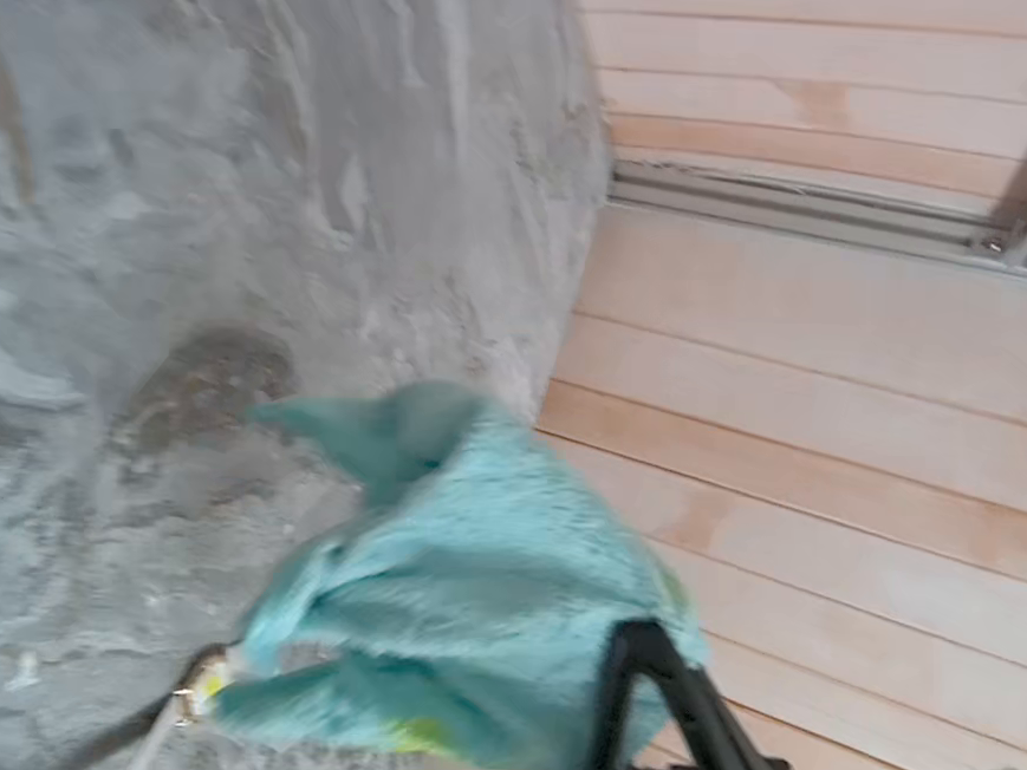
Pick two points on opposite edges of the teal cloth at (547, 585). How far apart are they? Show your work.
Real span ≈ 12.7 cm
Edge pixels: (294, 554), (689, 603)
Span in the image = √((689 − 294)² + (603 − 554)²) = 398 px
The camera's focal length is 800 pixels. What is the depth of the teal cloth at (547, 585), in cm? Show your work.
Depth = focal length × real span ÷ span in the image = 800 × 12.7 ÷ 398 = 25.5 cm
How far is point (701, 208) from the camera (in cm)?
78.1
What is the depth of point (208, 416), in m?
0.331
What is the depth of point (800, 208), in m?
0.745
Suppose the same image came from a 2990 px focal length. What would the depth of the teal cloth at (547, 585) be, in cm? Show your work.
Depth = focal length × real span ÷ span in the image = 2990 × 12.7 ÷ 398 = 95.4 cm
